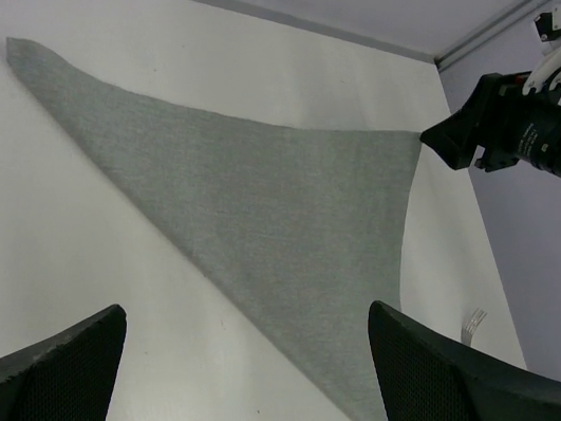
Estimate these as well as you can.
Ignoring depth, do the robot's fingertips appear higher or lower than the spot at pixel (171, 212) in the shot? lower
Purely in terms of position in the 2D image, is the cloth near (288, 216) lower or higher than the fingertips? higher
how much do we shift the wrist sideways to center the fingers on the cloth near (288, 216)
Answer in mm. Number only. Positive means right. +54
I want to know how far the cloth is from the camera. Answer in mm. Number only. 511
